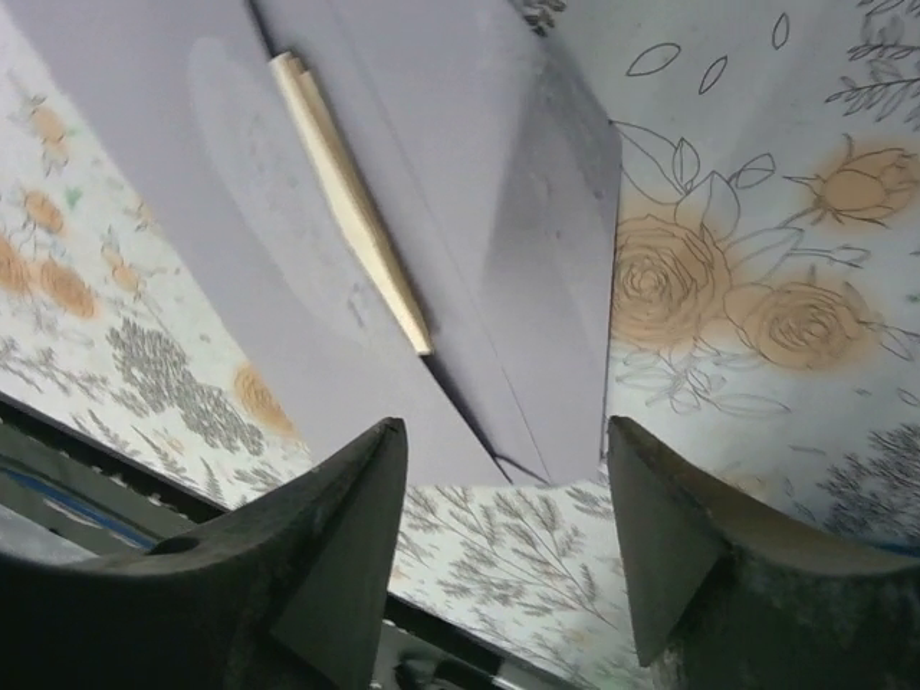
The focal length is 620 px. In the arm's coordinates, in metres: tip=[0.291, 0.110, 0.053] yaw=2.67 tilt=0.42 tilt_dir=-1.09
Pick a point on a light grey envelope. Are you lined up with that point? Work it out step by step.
Light grey envelope: at (475, 125)
Where the gripper would land: (563, 319)
Error right in the image: about -0.026 m
Error up in the image: about 0.055 m
Image right, in the arm's axes = (cos(yaw), sin(yaw)) = (cos(2.67), sin(2.67)) = (-0.891, 0.454)
Image up, in the arm's axes = (-sin(yaw), cos(yaw)) = (-0.454, -0.891)
Move = error right * image right + error up * image up = -0.026 * (-0.891, 0.454) + 0.055 * (-0.454, -0.891) = (-0.002, -0.061) m
Goal = tip + move = (0.291, 0.110) + (-0.002, -0.061) = (0.289, 0.049) m
Length of the move = sqrt((-0.002)^2 + (-0.061)^2) = 0.061 m
Lined up (within 0.02 m)? 0.061 >= 0.02, so no
